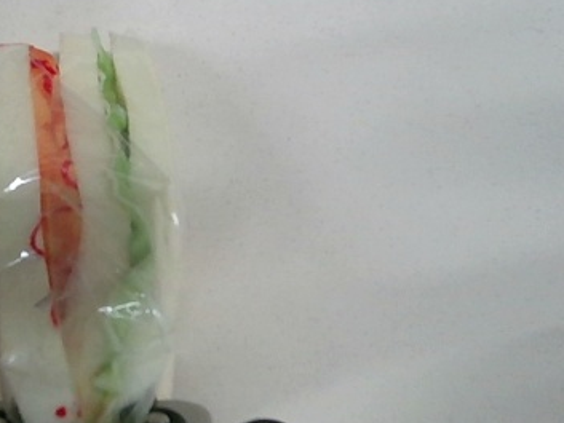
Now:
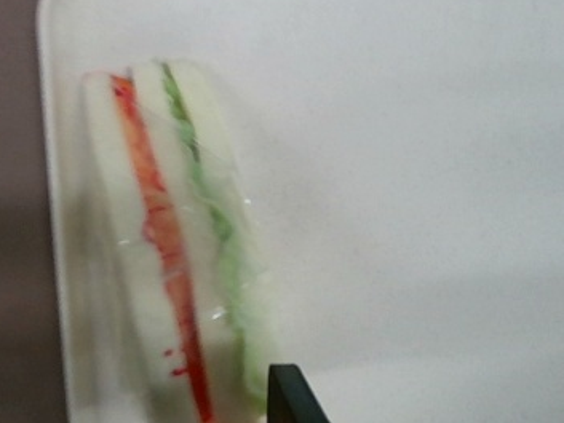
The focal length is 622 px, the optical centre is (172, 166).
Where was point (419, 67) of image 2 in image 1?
[361, 13]
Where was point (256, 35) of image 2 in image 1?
out of view
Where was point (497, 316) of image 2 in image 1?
[461, 297]
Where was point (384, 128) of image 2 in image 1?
[324, 85]
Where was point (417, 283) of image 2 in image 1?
[370, 263]
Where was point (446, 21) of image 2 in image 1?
out of view
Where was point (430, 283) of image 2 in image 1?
[385, 262]
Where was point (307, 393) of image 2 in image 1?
on the gripper
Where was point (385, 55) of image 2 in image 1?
out of view
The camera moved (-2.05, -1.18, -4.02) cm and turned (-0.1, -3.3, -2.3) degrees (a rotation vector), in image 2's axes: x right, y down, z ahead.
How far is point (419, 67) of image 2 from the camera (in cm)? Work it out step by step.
Match in image 1: (361, 13)
Lens distortion: small
Without the rotation = (361, 13) rotated by (0.1, 3.3, 2.3) degrees = (407, 17)
Parallax in y = 17 − 67 = -50 px
Pixels from centre = 17 − 166 = -149 px
Depth = (focal length × move down − pixels from centre × move ahead) / parallax = (622 × (-1.18) − (-149) × (-4.02)) / (-50) = (-733.96 − 598.98) / (-50) = -1332.94 / (-50) = 26.7 cm
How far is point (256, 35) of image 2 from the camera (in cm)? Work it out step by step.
Match in image 1: out of view, so can't triangulate
Depth by eye ≈ 26.3 cm
